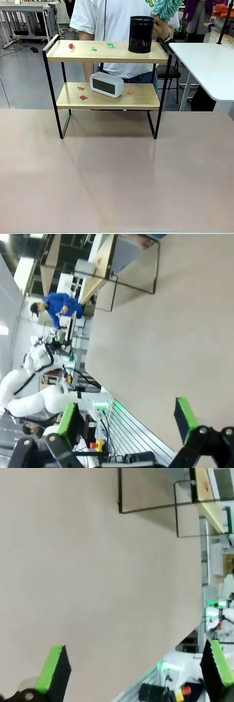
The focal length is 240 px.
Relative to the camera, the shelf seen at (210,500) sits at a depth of 15.2 inches.
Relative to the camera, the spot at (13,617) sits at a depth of 10.3 inches.
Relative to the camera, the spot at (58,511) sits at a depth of 12.8 inches.
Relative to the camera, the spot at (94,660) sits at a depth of 15.7 inches.
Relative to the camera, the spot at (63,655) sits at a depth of 5.3 inches.
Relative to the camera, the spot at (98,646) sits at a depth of 16.1 inches.
